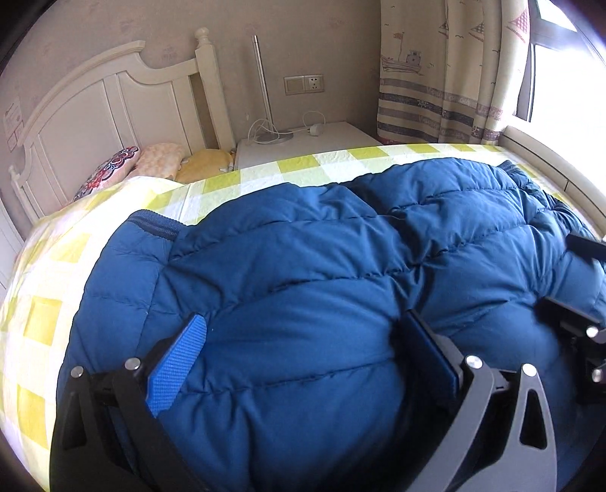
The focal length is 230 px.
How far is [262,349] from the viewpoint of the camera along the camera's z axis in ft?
0.337

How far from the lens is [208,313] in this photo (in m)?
0.121

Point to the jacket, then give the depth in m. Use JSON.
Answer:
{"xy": [303, 272], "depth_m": 0.125}

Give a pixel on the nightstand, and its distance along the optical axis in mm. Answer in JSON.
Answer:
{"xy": [322, 140], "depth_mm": 823}

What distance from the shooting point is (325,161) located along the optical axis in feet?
1.106

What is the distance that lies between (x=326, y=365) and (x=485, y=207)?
164 mm

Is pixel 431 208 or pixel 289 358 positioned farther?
pixel 431 208

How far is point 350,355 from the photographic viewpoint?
9.8 cm

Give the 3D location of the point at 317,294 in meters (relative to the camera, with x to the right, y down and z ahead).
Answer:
(0.008, 0.022, 0.117)

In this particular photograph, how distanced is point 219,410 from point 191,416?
0.015 m

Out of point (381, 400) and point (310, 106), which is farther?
point (310, 106)

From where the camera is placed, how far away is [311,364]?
0.313 feet

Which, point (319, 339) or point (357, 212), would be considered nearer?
point (319, 339)

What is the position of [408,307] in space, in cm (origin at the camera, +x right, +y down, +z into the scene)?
(5.7, 3.1, 11.4)

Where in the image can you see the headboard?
(95, 98)

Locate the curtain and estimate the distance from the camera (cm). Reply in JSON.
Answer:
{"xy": [436, 75], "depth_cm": 53.0}

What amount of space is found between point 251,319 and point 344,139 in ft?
2.825

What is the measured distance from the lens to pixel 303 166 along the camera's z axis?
1.096ft

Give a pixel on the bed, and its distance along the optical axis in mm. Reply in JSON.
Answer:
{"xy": [250, 178], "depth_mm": 325}

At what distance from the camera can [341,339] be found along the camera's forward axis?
103 millimetres

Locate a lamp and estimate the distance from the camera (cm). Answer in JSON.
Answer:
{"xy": [265, 94], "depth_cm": 82.0}

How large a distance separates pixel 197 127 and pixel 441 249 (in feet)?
3.432

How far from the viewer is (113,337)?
9.8 centimetres
